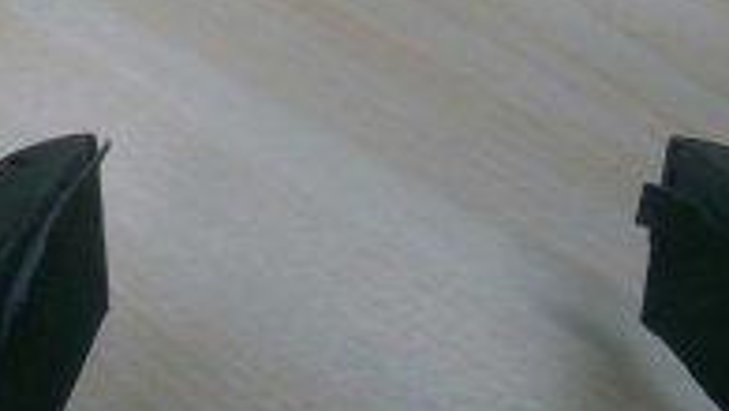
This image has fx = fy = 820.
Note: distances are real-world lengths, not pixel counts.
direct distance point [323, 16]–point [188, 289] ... 2.1 in
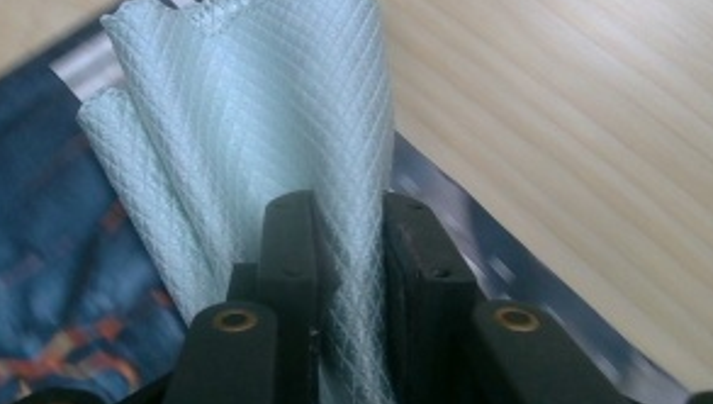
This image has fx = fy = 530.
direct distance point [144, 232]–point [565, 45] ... 5.1 in
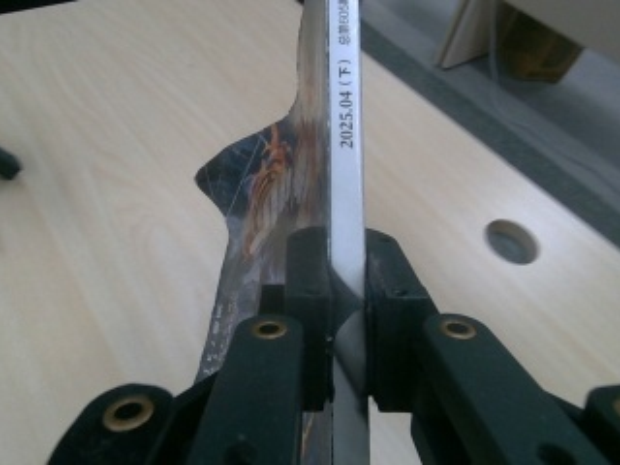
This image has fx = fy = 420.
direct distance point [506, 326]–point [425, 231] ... 4.0 in
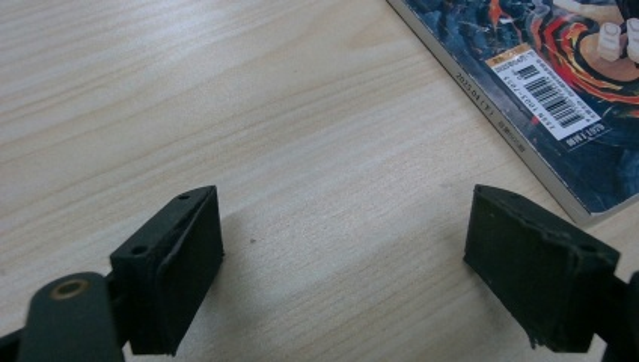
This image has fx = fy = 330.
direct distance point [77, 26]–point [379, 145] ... 5.5 in
